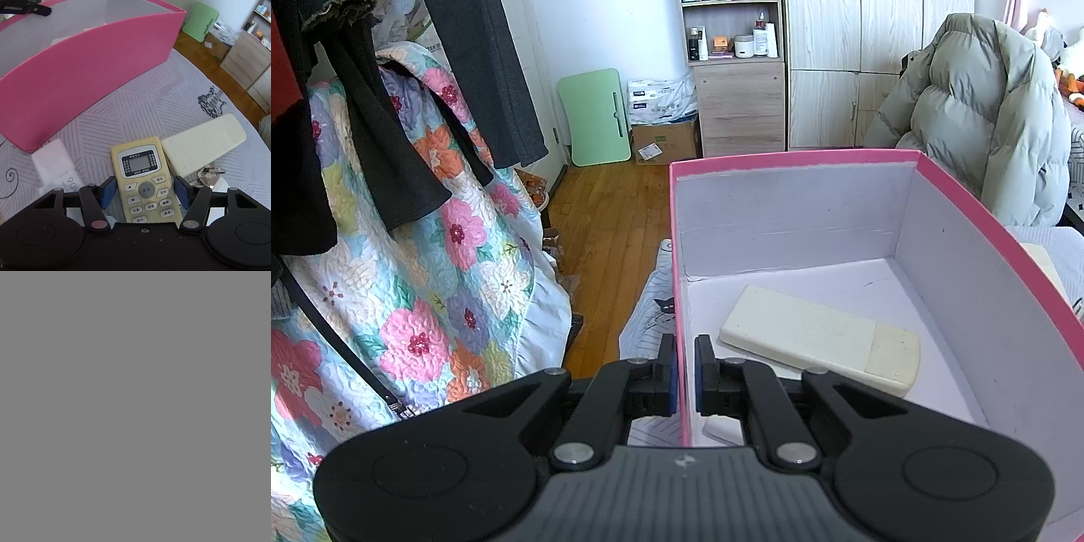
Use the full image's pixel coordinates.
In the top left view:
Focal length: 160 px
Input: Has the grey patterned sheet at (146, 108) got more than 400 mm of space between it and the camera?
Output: no
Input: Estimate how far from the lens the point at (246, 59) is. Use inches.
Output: 48.4 in.
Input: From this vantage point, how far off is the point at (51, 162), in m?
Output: About 0.153 m from the camera.
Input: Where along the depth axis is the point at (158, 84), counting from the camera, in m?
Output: 0.252 m or so.
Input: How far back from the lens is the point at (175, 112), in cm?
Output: Around 23.2 cm.
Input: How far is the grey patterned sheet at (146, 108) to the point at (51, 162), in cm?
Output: approx 14.9 cm
